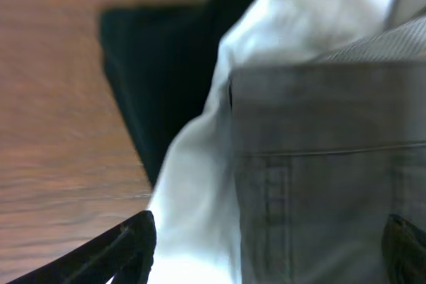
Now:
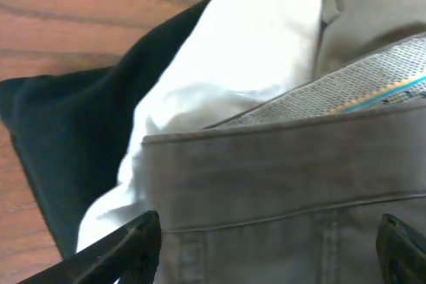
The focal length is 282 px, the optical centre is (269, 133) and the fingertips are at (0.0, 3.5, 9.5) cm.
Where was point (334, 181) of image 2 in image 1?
[414, 121]
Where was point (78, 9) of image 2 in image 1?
out of view
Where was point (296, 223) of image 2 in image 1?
[374, 157]
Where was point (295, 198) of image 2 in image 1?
[377, 134]
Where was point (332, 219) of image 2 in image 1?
[406, 157]
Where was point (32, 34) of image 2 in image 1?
out of view
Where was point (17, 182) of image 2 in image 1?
[107, 105]
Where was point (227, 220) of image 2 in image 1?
[311, 148]
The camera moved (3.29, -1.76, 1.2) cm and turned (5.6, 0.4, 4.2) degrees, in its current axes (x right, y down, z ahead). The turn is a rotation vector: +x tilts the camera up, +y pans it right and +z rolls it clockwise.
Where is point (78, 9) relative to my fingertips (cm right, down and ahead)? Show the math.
In image 1: out of view, so can't triangulate
Depth ≈ 14.9 cm
Right of the camera ≈ -10.2 cm
Down from the camera ≈ -6.7 cm
From the fingertips = (right, down, depth) − fingertips = (-10.2, -6.7, 14.9) − (0.0, 3.5, 9.5) = (-10.2, -10.2, 5.4) cm
Between the fingers? no
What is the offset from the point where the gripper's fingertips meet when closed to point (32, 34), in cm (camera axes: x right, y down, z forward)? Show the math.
In image 1: out of view, so can't triangulate
Depth ≈ 14.3 cm
Right of the camera ≈ -12.2 cm
Down from the camera ≈ -5.1 cm
From the fingertips = (right, down, depth) − fingertips = (-12.2, -5.1, 14.3) − (0.0, 3.5, 9.5) = (-12.2, -8.6, 4.8) cm
Between the fingers? no
